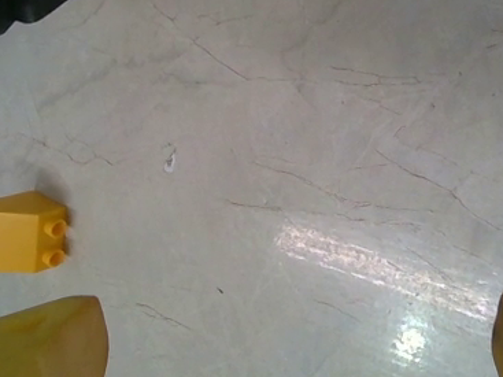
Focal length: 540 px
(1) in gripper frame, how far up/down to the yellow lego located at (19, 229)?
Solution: down: 3.5 inches
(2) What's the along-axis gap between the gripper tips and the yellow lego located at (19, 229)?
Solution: 5.5 inches
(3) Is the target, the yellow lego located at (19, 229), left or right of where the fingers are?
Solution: left
